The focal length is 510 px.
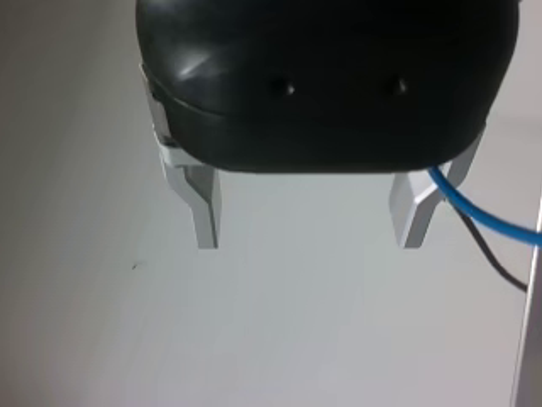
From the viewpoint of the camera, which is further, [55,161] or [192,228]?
[55,161]

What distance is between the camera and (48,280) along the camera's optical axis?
4.553 feet

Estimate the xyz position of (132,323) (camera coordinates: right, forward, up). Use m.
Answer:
(-0.325, 1.204, -0.281)

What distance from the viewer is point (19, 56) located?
6.084ft

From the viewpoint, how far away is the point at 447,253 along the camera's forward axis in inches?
36.44

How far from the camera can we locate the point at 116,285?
1.271 m

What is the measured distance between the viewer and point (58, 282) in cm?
136.8

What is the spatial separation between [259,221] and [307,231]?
120 mm

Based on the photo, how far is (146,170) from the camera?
4.479 feet

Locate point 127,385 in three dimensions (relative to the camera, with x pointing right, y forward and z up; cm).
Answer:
(-32.1, 114.6, -40.9)

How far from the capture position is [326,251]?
1039mm

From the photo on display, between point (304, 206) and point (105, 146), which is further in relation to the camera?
point (105, 146)

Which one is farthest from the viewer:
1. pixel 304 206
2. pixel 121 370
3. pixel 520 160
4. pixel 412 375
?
pixel 121 370

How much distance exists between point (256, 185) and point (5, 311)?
81.9cm

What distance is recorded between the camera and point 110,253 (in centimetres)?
131.6

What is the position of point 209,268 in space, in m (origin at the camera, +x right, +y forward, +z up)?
(-0.139, 1.154, -0.147)

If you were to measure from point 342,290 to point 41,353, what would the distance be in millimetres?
820

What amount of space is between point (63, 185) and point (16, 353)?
1.565 feet

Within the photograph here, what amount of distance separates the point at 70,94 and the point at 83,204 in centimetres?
42.6

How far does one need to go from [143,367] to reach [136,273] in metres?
0.226

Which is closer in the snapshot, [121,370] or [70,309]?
[121,370]

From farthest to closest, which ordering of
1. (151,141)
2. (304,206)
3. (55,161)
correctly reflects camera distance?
1. (55,161)
2. (151,141)
3. (304,206)

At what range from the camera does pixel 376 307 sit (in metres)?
0.950
